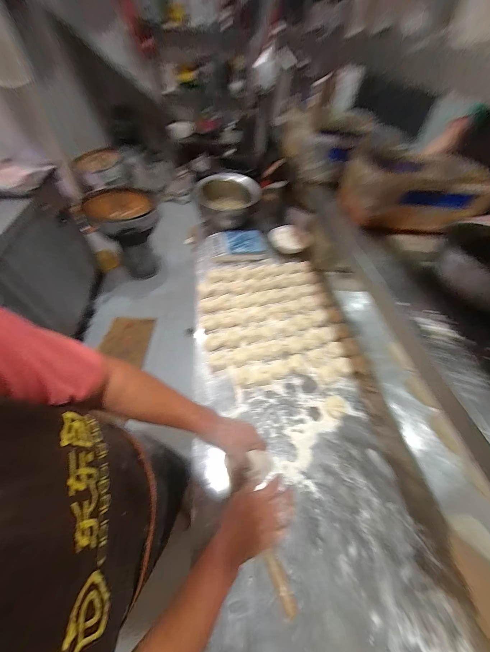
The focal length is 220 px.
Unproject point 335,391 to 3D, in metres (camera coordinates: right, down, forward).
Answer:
(0.242, 0.175, 0.582)

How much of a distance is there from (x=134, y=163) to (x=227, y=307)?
1.912 metres

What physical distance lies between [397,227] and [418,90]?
93.1cm

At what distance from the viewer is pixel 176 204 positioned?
2.084 m

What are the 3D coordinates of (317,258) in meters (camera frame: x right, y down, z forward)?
(0.281, -0.264, 0.848)

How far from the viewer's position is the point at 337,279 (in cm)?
83.9

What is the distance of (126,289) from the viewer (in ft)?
5.179

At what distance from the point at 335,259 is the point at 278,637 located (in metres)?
0.930

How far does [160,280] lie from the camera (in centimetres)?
161.5

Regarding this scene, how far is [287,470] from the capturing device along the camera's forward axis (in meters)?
0.473

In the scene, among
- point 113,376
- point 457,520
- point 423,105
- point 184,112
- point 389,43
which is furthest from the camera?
point 184,112

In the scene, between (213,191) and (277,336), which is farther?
(213,191)

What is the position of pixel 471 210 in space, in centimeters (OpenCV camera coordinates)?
(46.7, -23.9, 44.7)

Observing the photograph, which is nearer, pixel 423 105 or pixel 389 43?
pixel 389 43

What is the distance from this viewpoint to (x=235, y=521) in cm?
36.3

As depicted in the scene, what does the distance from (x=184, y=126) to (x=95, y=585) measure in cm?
205.8

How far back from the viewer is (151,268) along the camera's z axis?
1.606 metres

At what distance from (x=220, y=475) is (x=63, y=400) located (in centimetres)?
35.1

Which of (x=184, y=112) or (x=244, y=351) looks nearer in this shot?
(x=244, y=351)

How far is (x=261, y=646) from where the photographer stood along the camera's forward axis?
34.0cm

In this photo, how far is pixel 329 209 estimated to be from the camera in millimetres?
788

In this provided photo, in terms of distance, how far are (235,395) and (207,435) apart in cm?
16.8

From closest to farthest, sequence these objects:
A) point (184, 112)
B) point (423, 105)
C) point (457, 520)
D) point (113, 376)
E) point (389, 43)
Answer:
1. point (113, 376)
2. point (457, 520)
3. point (389, 43)
4. point (423, 105)
5. point (184, 112)
